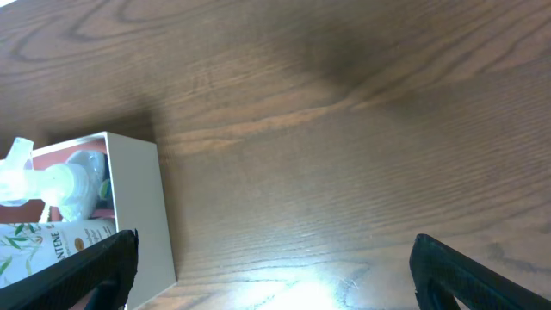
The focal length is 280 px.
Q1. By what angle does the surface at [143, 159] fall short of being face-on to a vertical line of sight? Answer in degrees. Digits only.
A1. 84

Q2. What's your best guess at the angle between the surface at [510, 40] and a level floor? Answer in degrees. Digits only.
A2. 0

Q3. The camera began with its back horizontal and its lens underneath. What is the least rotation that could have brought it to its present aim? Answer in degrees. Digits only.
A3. 13

